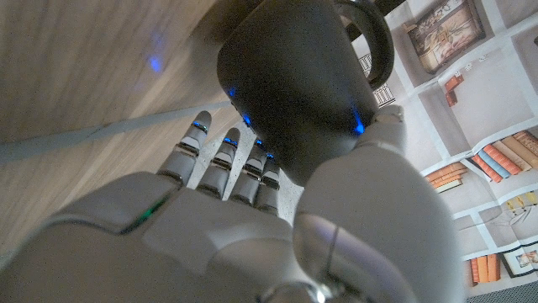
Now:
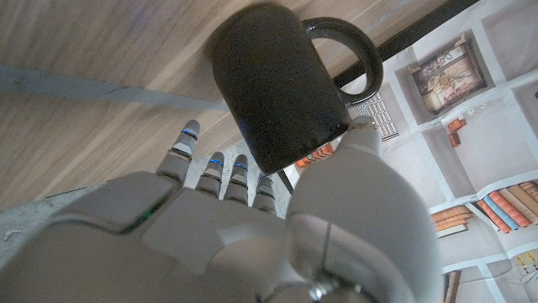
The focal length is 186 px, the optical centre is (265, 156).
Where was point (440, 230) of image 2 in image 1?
[436, 187]
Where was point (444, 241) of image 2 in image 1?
[439, 197]
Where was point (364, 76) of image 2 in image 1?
[357, 40]
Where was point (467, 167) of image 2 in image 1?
[463, 125]
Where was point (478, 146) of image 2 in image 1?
[475, 101]
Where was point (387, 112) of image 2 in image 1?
hidden
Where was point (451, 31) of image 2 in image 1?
out of view
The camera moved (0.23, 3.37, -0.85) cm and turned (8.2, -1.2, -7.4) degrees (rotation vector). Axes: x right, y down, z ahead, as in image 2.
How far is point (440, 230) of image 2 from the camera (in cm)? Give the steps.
Same point in image 1: (436, 187)
Lens distortion: small, but non-square pixels can throw off triangulation
Depth by eye ≈ 50.3 cm
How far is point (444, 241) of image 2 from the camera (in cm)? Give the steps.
Same point in image 1: (439, 197)
Lens distortion: small, but non-square pixels can throw off triangulation
Depth by eye ≈ 50.7 cm
